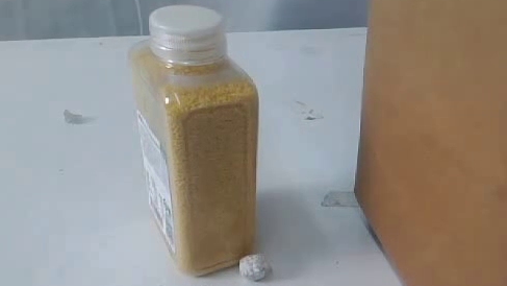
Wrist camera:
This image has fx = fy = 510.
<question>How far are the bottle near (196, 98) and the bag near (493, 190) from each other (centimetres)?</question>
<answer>15.2 centimetres.</answer>
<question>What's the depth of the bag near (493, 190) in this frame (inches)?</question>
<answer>8.3 inches.</answer>
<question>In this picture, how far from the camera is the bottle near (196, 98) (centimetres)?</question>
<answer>26.5 centimetres.</answer>
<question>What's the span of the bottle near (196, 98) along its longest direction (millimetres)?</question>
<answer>159 millimetres.</answer>
